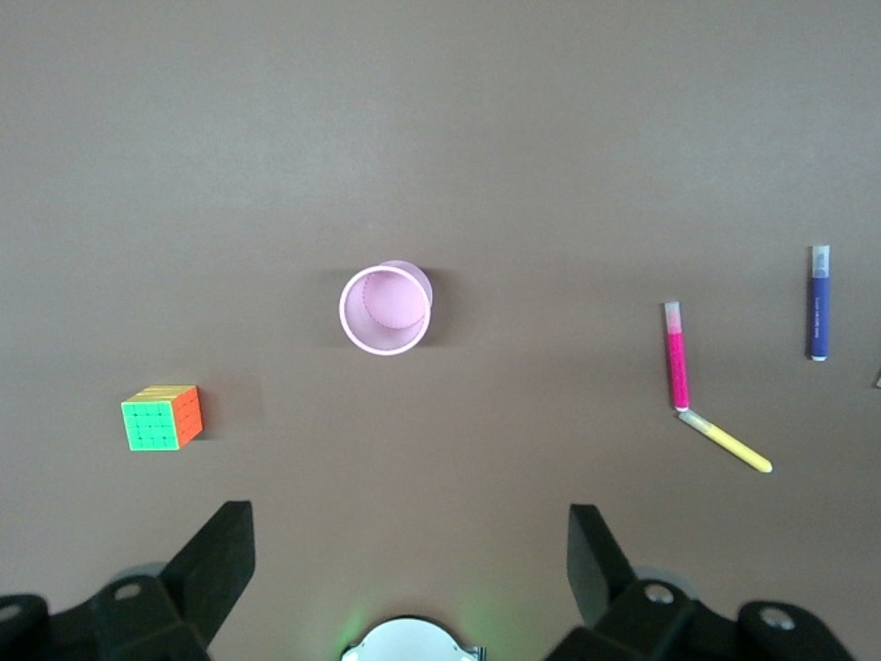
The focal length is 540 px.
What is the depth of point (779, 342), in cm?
61.1
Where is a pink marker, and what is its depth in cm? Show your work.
Position in the image: (671, 309)
Edges: (671, 301), (682, 411)
Apparent size = √((682 − 671)² + (411 − 301)²) = 111 px
True size ≈ 13.1 cm
Depth = focal length × true size / apparent size = 540 × 13.1 / 111 = 63.7 cm
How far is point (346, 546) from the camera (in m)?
0.70
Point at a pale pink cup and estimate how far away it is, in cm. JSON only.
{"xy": [387, 299], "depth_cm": 61.9}
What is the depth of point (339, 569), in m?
0.71
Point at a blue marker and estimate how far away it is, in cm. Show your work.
Position in the image: (821, 251)
Edges: (820, 245), (820, 360)
Apparent size = 360 − 245 = 115 px
True size ≈ 12.9 cm
Depth = focal length × true size / apparent size = 540 × 12.9 / 115 = 60.6 cm
